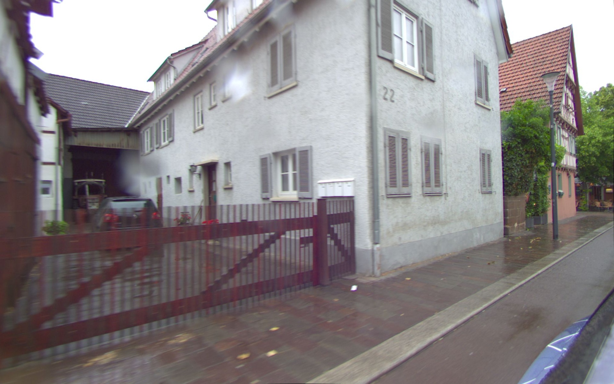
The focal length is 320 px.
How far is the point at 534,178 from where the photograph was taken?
11972 mm

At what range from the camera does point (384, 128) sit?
5.91 metres

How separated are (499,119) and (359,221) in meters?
8.87

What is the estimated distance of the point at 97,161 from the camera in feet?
66.3

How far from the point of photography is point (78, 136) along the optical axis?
16.8 meters

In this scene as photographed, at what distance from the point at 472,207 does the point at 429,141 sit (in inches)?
107

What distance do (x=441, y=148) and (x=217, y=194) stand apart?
679 cm

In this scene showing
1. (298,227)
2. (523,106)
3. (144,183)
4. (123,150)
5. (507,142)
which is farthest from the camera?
(123,150)

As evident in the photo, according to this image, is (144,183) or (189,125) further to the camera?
(144,183)

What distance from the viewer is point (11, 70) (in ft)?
12.4

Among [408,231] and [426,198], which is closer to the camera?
[408,231]

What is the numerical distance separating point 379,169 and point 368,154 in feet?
1.03

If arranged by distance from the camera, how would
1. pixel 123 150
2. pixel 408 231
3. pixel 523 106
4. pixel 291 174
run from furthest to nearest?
pixel 123 150 > pixel 523 106 > pixel 291 174 > pixel 408 231

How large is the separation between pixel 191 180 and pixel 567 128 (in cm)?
2073

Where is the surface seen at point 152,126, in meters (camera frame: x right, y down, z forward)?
(-7.77, -3.08, 16.37)

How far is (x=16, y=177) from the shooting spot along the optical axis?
451cm

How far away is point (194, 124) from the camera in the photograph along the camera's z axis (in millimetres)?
11978

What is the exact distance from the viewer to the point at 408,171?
642cm

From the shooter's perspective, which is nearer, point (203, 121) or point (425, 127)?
point (425, 127)

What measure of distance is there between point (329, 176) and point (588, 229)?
11943mm

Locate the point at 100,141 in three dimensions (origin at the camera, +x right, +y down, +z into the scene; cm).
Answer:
(-1109, -245, 1742)

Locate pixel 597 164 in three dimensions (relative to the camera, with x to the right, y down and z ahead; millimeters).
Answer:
(27747, -2171, 29922)

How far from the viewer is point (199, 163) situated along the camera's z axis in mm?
10928
